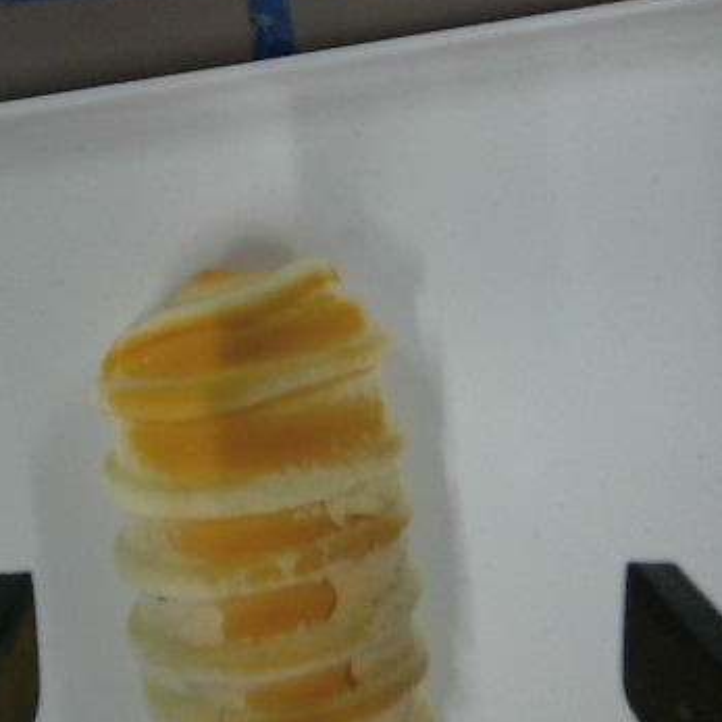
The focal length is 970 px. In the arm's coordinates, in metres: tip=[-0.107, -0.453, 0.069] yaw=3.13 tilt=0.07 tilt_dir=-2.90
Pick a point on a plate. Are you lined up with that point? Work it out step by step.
Plate: pixel (619, 223)
Going straight down, the gripper lands at: (298, 507)
Gap right in the image ≈ 0.083 m
Gap up in the image ≈ 0.053 m
Image right, in the arm's axes = (cos(yaw), sin(yaw)) = (cos(3.13), sin(3.13)) = (-1.000, 0.012)
Image up, in the arm's axes = (-sin(yaw), cos(yaw)) = (-0.012, -1.000)
Move = gap right × image right + gap up × image up = 0.083 × (-1.000, 0.012) + 0.053 × (-0.012, -1.000) = (-0.084, -0.052) m
Goal = tip + move = (-0.107, -0.453) + (-0.084, -0.052) = (-0.191, -0.505) m
Length of the move = √((-0.084)² + (-0.052)²) = 0.099 m
Lined up (within 0.02 m)? 0.099 ≥ 0.02, so no
